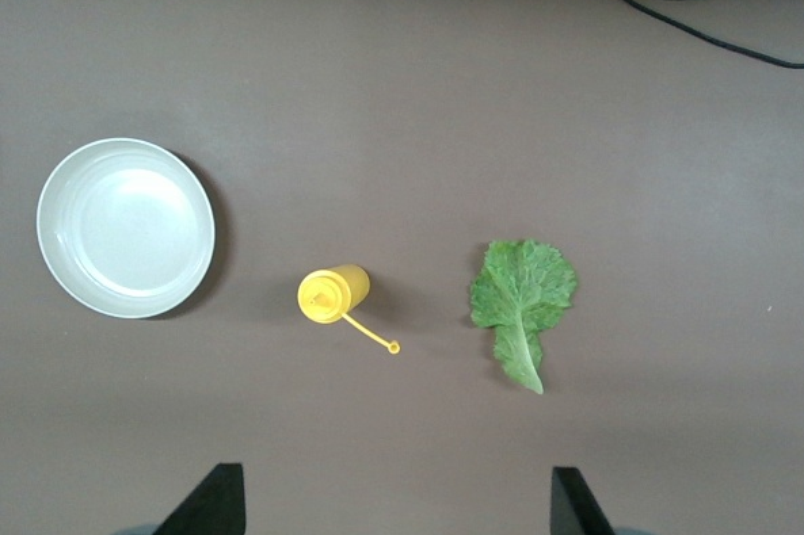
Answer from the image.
Q: hmm, the yellow squeeze bottle @ (x=330, y=293)... left of my hand or right? Answer in JSON.
A: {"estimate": "left"}
Q: would 20cm of forward travel leave the gripper short of the yellow squeeze bottle @ (x=330, y=293)
Answer in JSON.
A: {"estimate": true}
Q: What would it take, sideways and vertically, for the arm to point at the leaf @ (x=525, y=285)? Give it in centimeters. Answer in JSON. Use signs: + is right and down.
A: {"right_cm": 11.3, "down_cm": -1.4}
Q: From the tips of the fingers, how far forward along the approach axis is the leaf @ (x=525, y=285)? Give it in centimeters. Answer in JSON.
A: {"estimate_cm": 42.6}
Q: Where is the yellow squeeze bottle @ (x=330, y=293) vertically relative to where my hand is pointing, in the wrist camera image? Give it in centimeters. Answer in JSON. Use signs: + is down.
A: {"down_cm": -2.1}
